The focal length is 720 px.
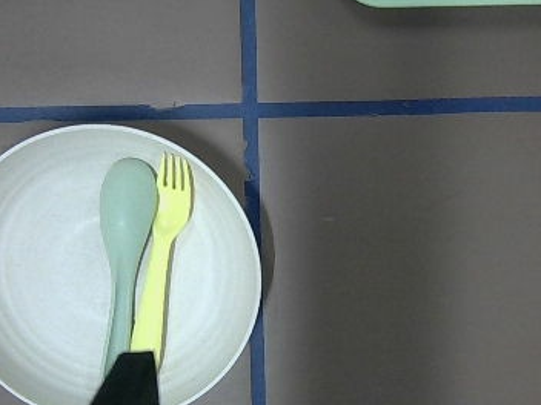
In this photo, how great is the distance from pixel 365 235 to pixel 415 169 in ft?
0.181

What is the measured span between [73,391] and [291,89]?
0.251 metres

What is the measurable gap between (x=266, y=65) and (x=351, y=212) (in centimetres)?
11.0

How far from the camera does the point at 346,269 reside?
0.482m

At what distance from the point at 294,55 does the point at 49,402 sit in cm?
28.2

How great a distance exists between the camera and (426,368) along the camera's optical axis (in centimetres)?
49.4

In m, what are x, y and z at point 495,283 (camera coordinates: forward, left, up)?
(0.479, -0.152, -0.055)

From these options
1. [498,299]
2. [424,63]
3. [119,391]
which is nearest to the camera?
[119,391]

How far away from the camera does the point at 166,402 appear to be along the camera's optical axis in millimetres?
483

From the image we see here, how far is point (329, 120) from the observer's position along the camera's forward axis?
461mm

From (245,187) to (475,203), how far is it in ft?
0.500

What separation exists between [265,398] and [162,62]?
0.782 ft

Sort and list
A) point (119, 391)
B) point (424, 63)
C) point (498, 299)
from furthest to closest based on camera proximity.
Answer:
1. point (498, 299)
2. point (424, 63)
3. point (119, 391)

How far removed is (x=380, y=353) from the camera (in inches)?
19.41

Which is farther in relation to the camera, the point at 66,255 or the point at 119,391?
the point at 66,255

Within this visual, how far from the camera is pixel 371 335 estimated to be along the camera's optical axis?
49.1 cm

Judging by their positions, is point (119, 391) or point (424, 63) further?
point (424, 63)

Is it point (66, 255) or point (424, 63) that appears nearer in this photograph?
point (424, 63)

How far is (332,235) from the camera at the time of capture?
47.7 cm

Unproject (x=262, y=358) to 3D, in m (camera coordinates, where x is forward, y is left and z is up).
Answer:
(0.498, 0.006, -0.107)

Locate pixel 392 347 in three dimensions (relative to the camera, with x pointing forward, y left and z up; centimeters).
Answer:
(49.2, -8.4, -10.0)

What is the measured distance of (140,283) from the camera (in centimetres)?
49.1

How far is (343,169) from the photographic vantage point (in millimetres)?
467
